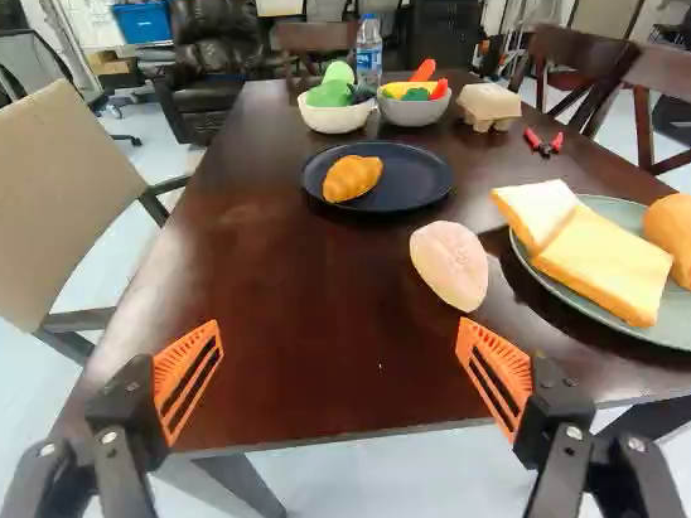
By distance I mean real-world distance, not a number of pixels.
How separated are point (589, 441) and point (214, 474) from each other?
0.344 metres

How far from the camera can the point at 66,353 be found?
569mm

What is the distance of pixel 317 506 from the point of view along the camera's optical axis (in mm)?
728

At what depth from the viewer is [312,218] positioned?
442mm

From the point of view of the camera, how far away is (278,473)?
78.1 cm

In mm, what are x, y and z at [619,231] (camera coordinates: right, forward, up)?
(309, 342, 31)

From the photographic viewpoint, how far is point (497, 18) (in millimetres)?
3602

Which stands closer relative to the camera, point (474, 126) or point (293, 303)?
point (293, 303)

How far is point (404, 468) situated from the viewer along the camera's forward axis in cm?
78.8

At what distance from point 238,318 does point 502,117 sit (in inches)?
26.09

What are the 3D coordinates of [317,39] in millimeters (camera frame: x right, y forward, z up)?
(-94, 1003, 722)

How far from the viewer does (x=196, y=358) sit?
0.146 metres

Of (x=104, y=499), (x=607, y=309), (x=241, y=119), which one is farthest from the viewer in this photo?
(x=241, y=119)

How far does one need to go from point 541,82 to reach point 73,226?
1281 mm

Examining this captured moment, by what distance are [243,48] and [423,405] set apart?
3089 millimetres

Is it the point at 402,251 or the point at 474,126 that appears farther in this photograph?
the point at 474,126

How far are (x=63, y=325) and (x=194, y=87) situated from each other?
7.774 feet

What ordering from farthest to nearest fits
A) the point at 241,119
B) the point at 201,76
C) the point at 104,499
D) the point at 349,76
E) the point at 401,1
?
the point at 401,1, the point at 201,76, the point at 241,119, the point at 349,76, the point at 104,499

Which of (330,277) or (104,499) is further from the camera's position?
(330,277)

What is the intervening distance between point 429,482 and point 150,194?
1.107 metres

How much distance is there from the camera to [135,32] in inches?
106.12

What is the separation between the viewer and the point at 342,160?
455 mm

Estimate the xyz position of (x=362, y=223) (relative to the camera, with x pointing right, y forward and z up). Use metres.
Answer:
(0.024, 0.431, 0.050)
